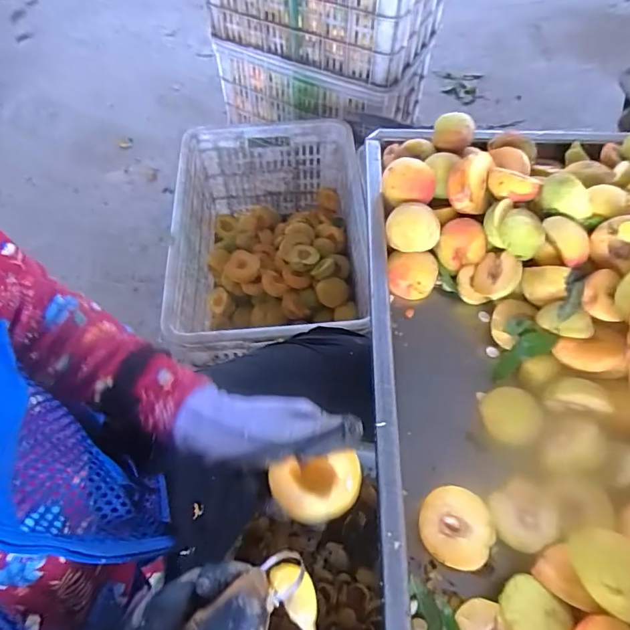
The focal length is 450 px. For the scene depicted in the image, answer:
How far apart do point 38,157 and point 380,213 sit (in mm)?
1163

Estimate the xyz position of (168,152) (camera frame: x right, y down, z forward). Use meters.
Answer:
(-0.419, -0.467, 1.301)

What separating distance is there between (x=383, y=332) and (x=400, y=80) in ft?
2.577

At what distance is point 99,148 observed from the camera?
1340mm

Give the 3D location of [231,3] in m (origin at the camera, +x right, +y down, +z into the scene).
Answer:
(-0.195, -0.722, 1.053)

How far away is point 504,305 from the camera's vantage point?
55.1cm

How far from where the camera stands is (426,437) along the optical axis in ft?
1.637

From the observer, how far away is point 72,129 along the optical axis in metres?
1.373

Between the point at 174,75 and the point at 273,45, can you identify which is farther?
the point at 174,75

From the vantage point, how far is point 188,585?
276mm

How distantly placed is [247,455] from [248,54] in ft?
3.573

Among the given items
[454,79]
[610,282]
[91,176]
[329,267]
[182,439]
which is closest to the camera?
[182,439]

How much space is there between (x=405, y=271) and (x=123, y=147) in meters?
1.109

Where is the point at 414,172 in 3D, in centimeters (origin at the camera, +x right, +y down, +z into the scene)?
(12.7, -18.2, 57.9)

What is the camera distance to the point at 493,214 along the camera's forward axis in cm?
53.7

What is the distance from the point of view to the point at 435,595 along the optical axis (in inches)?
16.49

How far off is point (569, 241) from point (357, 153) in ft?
1.770

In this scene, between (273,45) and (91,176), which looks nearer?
(273,45)

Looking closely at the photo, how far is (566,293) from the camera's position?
505 millimetres

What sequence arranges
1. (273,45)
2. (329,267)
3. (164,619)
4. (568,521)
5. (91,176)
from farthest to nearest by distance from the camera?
1. (91,176)
2. (273,45)
3. (329,267)
4. (568,521)
5. (164,619)

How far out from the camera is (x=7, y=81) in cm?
143.2

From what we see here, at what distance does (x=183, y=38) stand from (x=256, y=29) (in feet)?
2.354
